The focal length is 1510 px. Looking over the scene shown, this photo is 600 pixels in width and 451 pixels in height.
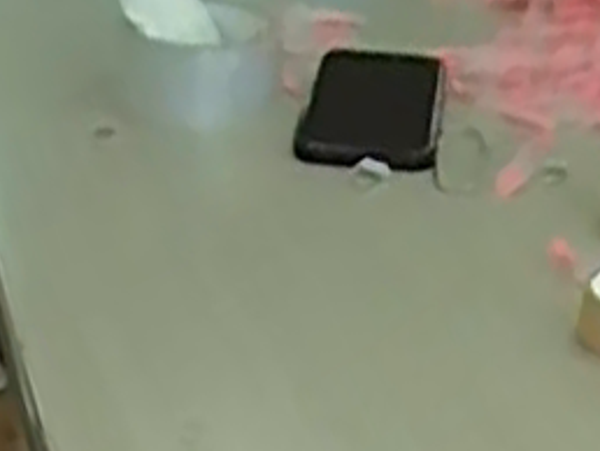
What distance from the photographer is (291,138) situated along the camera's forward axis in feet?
2.52

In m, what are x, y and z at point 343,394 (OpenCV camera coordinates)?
(0.020, 0.081, 0.718)

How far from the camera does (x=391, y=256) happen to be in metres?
0.74

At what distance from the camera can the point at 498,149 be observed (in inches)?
30.76

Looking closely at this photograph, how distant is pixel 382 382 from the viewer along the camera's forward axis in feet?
2.37

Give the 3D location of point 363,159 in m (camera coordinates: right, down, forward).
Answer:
(0.032, -0.033, 0.748)

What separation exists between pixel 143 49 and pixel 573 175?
0.22 meters

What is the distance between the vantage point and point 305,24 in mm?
898

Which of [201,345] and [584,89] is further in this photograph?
[584,89]

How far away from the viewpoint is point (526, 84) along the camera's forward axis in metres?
0.89

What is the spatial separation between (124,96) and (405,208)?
15.3cm

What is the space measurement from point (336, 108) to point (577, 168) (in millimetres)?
126

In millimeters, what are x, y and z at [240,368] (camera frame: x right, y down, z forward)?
(-28, 67, 703)

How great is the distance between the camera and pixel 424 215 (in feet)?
2.44

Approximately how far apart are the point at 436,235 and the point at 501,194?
40mm

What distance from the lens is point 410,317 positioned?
73.4cm

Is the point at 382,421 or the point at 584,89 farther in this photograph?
the point at 584,89

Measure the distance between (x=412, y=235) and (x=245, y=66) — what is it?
0.13m

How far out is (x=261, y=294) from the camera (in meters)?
0.73

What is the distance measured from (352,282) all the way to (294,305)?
3.1 cm
